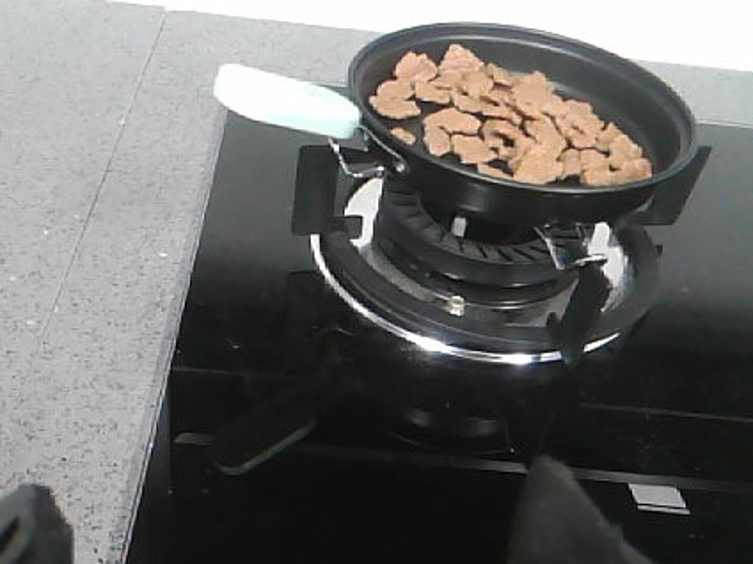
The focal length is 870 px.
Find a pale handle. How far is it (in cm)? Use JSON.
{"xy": [285, 100], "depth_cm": 33.2}
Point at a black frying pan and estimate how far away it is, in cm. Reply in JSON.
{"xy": [524, 149], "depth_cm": 40.8}
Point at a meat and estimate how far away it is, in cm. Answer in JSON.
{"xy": [507, 117], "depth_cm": 42.9}
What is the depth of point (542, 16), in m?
0.665
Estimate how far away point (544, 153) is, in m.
0.403
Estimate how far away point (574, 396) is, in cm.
40.1
